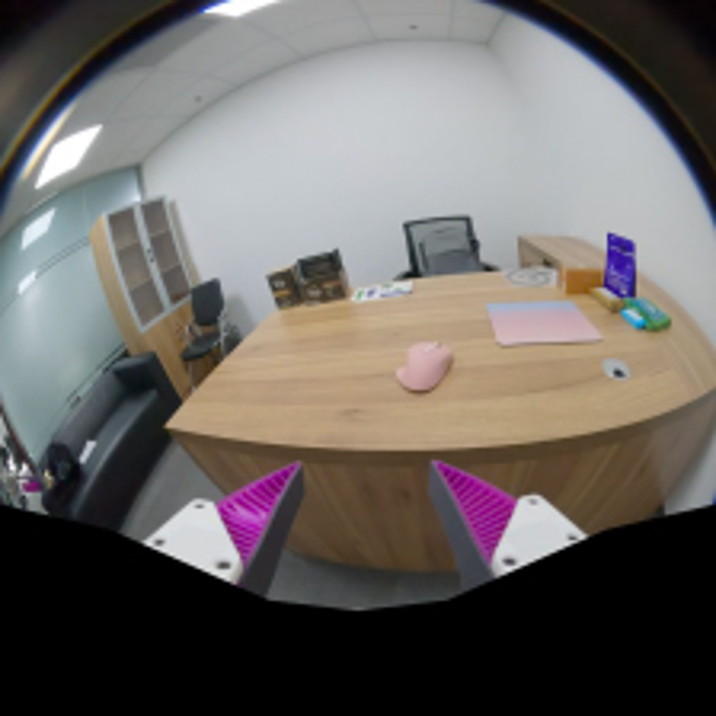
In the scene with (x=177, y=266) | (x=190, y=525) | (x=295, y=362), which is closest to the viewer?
(x=190, y=525)

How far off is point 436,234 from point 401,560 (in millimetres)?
1525

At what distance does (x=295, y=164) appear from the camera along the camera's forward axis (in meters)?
1.711

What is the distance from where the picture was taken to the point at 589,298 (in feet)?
1.853

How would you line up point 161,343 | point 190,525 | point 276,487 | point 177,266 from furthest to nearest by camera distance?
point 177,266, point 161,343, point 276,487, point 190,525

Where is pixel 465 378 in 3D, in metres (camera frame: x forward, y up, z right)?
(0.445, -0.036, 0.178)

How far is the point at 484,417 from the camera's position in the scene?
0.362 meters

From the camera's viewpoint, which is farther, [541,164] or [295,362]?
[541,164]

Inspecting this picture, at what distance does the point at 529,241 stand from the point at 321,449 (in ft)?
4.890

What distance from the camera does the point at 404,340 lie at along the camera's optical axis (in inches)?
23.74

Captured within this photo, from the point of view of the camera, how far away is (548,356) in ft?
1.404

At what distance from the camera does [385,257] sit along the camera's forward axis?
199.2cm

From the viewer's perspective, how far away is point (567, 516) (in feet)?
1.333

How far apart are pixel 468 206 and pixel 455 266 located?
0.686m

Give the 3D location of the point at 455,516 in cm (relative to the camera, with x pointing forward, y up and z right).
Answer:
(10.1, -6.8, 4.2)

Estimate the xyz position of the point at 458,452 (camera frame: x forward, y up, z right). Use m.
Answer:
(0.333, -0.123, 0.130)

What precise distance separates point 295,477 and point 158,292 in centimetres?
252.7

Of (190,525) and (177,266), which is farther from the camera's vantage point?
(177,266)

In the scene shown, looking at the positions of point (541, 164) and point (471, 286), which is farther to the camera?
point (541, 164)

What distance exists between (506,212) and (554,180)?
529 millimetres

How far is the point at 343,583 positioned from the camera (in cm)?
77.7

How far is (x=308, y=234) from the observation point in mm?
2011

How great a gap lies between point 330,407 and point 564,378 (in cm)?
40.2
